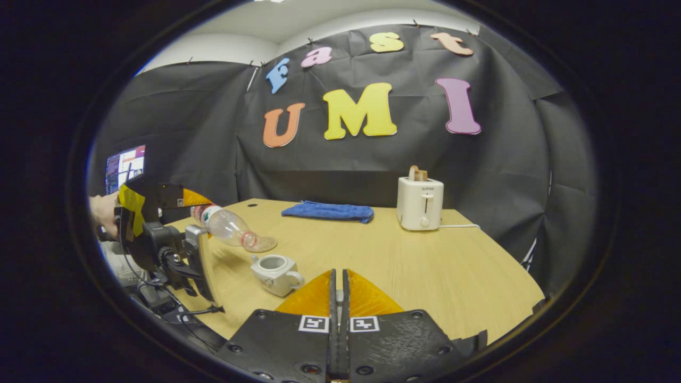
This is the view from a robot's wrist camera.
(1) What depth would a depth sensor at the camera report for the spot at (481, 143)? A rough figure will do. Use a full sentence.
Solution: The distance from the camera to the spot at (481, 143) comes out to 454 millimeters.
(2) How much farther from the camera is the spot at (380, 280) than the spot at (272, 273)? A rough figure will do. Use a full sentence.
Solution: The depth of the spot at (380, 280) minus the depth of the spot at (272, 273) comes out to 58 millimeters.
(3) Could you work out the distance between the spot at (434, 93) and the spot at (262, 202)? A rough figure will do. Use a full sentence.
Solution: The real-world distance between the spot at (434, 93) and the spot at (262, 202) is approximately 1075 millimeters.
